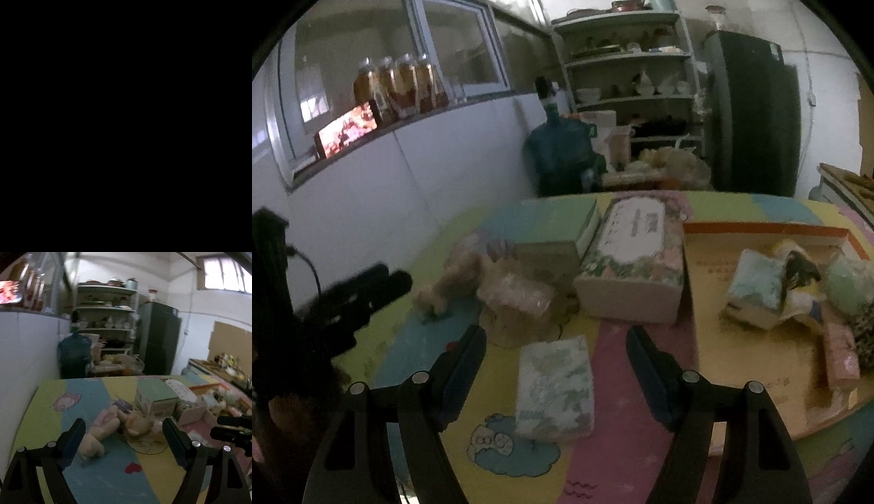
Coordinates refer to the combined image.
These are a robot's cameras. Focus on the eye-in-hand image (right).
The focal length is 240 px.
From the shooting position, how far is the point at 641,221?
0.679ft

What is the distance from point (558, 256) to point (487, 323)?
0.10m

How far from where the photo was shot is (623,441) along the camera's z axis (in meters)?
0.12

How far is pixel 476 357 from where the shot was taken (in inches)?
3.75

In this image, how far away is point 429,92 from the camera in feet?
1.33

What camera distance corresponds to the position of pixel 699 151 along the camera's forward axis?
1.49 meters

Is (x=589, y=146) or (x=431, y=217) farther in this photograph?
(x=589, y=146)

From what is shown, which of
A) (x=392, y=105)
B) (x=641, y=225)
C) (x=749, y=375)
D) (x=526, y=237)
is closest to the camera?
(x=749, y=375)

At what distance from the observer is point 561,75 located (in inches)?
55.19

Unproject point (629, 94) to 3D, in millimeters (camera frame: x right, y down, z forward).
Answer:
(543, -1306, 1426)

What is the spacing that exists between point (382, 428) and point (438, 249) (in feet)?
1.35

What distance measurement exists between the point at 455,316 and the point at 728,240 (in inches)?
12.93

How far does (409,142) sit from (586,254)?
18.27 inches

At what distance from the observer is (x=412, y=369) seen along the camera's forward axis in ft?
0.69

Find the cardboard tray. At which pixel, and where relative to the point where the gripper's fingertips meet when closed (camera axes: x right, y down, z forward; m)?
(757, 229), offset (0.226, -0.077, 0.071)

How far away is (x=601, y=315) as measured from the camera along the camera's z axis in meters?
0.20

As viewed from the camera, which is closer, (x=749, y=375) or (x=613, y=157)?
(x=749, y=375)

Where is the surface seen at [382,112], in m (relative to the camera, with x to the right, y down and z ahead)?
(-0.342, -0.297, 0.300)
